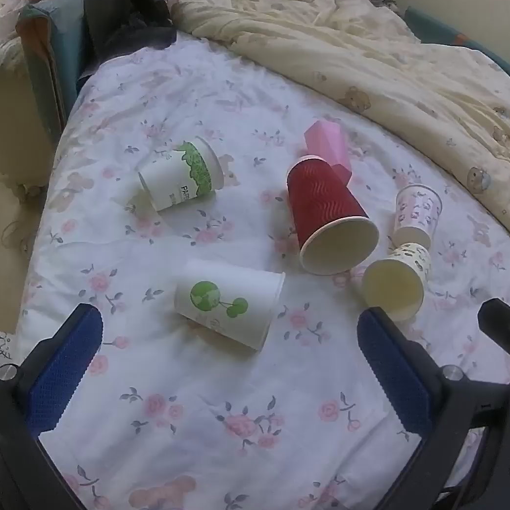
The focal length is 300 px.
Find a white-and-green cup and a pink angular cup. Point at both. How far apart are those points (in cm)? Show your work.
White-and-green cup: at (180, 177), depth: about 32.3 cm
Pink angular cup: at (325, 144), depth: about 40.6 cm
Offset across the image: about 20.0 cm
Depth offset = 40.6 - 32.3 = 8.3 cm
Straight-line distance = sqrt(offset across the image^2 + depth offset^2) = sqrt(20.0^2 + 8.3^2) = 21.7 cm
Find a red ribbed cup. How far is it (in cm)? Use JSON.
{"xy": [327, 217], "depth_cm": 27.4}
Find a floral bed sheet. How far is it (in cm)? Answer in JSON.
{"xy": [207, 421], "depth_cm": 20.4}
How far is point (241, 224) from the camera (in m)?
0.352
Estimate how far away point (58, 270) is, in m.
0.263
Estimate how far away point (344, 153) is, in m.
0.401
